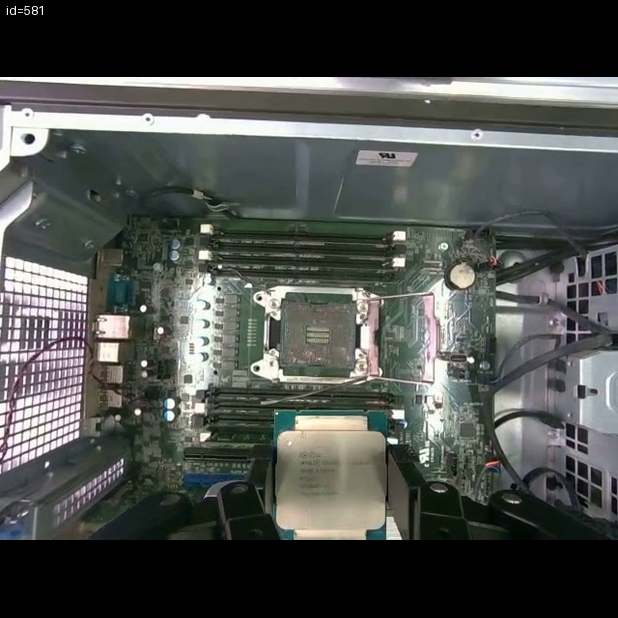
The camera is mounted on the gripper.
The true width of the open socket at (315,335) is 3.4 in.
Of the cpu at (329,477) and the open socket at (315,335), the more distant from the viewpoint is the open socket.
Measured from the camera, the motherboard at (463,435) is 12.0 in away.
